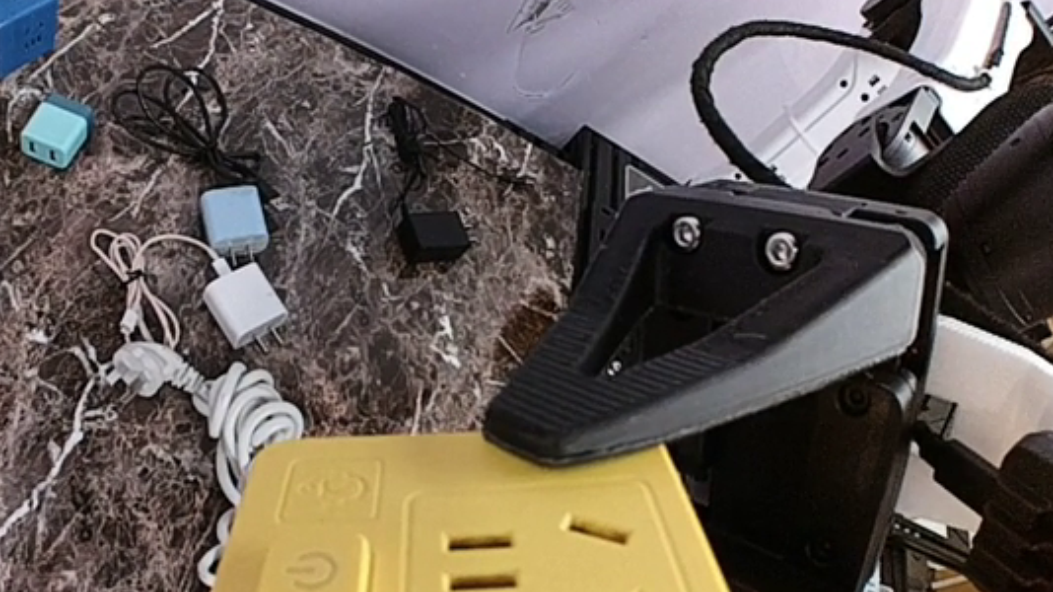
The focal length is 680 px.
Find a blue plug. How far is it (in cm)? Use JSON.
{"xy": [10, 14], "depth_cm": 38.3}
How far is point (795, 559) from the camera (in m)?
0.143
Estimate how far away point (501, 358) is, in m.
0.542
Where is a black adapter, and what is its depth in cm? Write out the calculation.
Position in the image: (430, 235)
Opposite edges: (399, 238), (468, 235)
Span in the image = sqrt((468 - 399)**2 + (238 - 235)**2) = 69 px
Physical span ~ 5.6 cm
Distance from the camera = focal length * physical span / span in the image = 680 * 5.6 / 69 = 55.2 cm
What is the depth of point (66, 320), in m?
0.385
